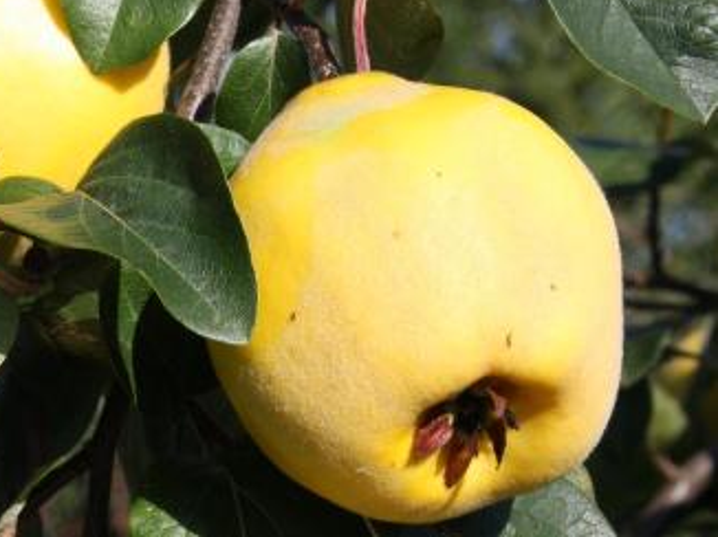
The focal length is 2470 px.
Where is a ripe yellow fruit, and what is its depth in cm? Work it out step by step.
Position in the image: (421, 298)
Edges: (382, 73), (461, 513)
Size in the image = √((461 − 382)² + (513 − 73)²) = 447 px
Physical size ≈ 8.5 cm
Depth = focal length × physical size / size in the image = 2470 × 8.5 / 447 = 47.0 cm
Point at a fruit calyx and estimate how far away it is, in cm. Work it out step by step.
Position in the image: (465, 428)
Edges: (412, 458), (505, 399)
Size in the image = √((505 − 412)² + (458 − 399)²) = 110 px
Physical size ≈ 2.1 cm
Depth = focal length × physical size / size in the image = 2470 × 2.1 / 110 = 47.2 cm
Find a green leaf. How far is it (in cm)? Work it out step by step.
Position in the image: (159, 223)
Edges: (89, 170), (254, 298)
Size in the image = √((254 − 89)² + (298 − 170)²) = 209 px
Physical size ≈ 4.1 cm
Depth = focal length × physical size / size in the image = 2470 × 4.1 / 209 = 48.5 cm
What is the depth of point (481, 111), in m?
0.48
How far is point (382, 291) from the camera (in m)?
0.46
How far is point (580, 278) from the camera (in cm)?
47.0
